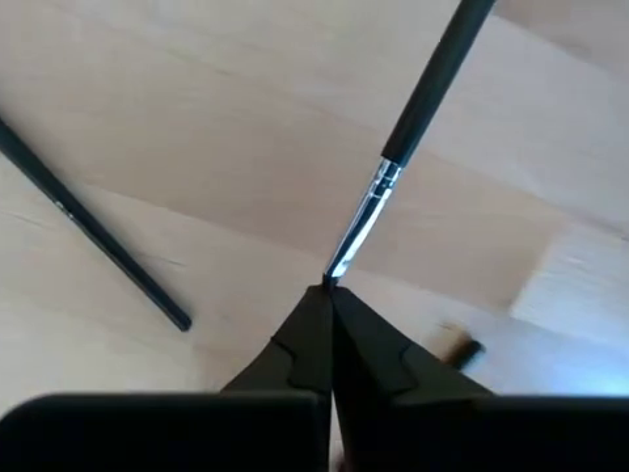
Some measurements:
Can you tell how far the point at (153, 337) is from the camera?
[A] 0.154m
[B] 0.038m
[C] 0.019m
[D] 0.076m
[A] 0.154m

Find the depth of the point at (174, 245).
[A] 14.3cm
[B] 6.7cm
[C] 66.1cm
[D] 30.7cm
[A] 14.3cm

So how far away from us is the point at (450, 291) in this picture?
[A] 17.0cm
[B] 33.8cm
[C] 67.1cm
[A] 17.0cm

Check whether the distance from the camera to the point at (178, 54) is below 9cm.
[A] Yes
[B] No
[B] No

